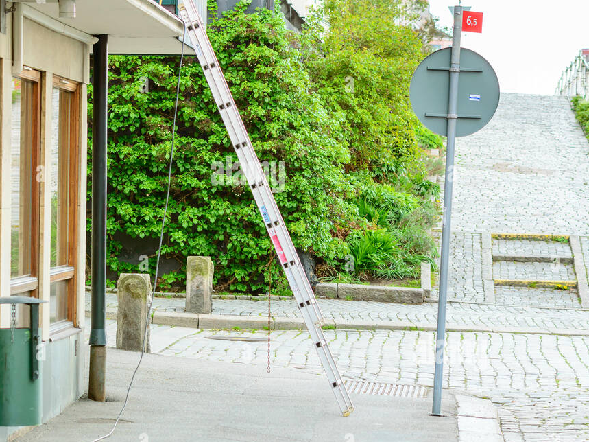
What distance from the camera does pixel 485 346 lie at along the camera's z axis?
12945mm

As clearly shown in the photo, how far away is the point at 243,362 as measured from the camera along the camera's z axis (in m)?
11.1

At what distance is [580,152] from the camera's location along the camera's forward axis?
3052 centimetres

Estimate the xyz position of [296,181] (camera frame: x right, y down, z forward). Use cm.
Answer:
(3, -63, 1637)

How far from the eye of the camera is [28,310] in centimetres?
744

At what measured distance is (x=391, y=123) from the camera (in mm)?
21042

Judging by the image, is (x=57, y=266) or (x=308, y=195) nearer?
(x=57, y=266)

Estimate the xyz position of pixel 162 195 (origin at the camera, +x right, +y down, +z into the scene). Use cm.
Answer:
(-216, -42, 1659)

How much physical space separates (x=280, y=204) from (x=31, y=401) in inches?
421

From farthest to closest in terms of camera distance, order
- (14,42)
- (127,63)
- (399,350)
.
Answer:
(127,63) → (399,350) → (14,42)

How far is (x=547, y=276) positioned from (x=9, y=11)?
1375 centimetres

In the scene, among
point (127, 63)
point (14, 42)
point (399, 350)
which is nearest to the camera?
point (14, 42)

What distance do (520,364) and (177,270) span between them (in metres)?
6.91

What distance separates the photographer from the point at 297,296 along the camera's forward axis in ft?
25.7

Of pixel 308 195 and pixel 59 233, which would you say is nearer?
pixel 59 233

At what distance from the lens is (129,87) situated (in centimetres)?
1629

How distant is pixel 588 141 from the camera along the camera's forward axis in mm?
32160

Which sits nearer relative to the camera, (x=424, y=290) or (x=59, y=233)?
(x=59, y=233)

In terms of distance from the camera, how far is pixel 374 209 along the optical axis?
19841 mm

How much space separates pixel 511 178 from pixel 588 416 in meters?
18.8

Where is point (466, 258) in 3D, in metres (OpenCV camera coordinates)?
(3.31, 0.72, 19.81)

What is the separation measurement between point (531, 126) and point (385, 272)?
763 inches

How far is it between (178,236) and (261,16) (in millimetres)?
3871
